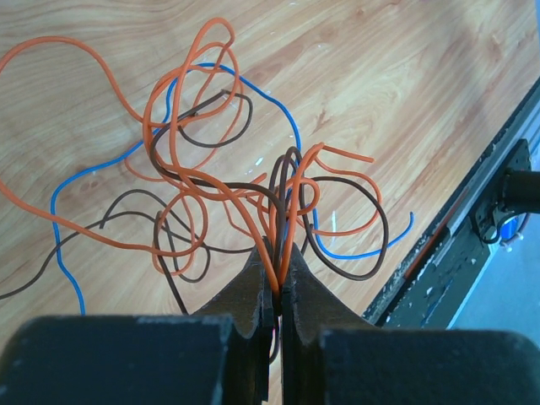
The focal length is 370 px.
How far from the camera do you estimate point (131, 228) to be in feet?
0.77

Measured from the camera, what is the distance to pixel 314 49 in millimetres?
308

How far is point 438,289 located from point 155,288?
15.01 inches

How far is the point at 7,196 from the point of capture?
0.637ft

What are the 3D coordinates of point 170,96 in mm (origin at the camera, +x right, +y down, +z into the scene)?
(-65, -69, 241)

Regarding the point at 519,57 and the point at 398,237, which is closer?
the point at 398,237

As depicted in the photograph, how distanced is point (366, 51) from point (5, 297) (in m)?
0.34

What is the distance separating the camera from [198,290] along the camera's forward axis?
268 mm

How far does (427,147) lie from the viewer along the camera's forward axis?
427mm

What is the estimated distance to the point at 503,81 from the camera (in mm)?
530

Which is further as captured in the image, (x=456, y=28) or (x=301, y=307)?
(x=456, y=28)

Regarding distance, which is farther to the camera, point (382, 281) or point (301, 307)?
point (382, 281)

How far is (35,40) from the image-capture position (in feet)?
0.64

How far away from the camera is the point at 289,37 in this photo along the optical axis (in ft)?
0.95

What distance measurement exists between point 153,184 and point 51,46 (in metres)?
0.09

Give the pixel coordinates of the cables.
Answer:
(195,181)

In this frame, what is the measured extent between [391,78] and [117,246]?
1.005 feet

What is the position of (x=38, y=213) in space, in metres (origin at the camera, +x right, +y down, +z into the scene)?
(-0.128, 0.006, 0.204)
